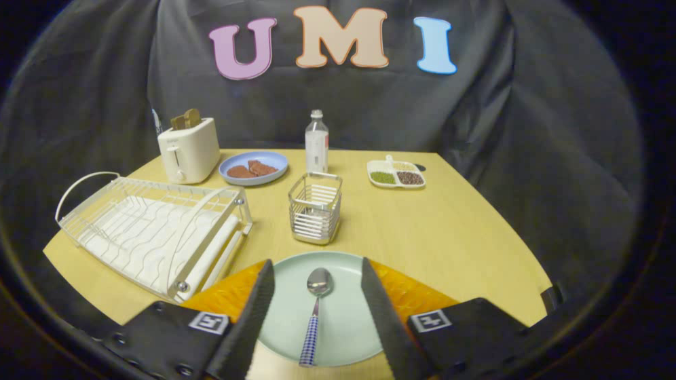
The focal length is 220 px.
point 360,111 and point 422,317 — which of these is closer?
point 422,317

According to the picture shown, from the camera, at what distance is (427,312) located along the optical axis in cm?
7.3

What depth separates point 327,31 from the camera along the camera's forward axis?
637 millimetres

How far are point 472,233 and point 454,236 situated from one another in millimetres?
49

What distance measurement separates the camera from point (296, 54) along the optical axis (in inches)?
27.20

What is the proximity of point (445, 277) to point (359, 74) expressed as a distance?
79.6 cm

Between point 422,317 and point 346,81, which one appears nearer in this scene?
point 422,317

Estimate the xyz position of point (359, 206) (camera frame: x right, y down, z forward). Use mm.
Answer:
(49, 44, 506)

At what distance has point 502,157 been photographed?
82.4 cm

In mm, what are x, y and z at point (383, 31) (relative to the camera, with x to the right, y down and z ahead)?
(194, -694, 634)

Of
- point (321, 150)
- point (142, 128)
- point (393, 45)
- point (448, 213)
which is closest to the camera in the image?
point (448, 213)

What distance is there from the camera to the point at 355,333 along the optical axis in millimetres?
235

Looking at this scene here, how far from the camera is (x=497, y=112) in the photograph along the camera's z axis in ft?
2.45

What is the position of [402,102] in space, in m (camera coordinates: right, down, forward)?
(0.262, -0.389, 0.790)

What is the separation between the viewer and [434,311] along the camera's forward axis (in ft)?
0.24

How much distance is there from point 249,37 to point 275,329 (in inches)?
40.58

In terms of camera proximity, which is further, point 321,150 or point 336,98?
point 336,98

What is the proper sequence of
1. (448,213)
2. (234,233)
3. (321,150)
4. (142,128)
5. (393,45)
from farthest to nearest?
(142,128) > (393,45) > (321,150) > (448,213) > (234,233)

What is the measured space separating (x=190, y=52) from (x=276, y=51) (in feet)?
1.40

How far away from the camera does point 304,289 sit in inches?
11.73

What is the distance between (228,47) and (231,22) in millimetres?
141

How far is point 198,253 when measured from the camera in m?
0.24

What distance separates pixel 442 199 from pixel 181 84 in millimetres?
1150
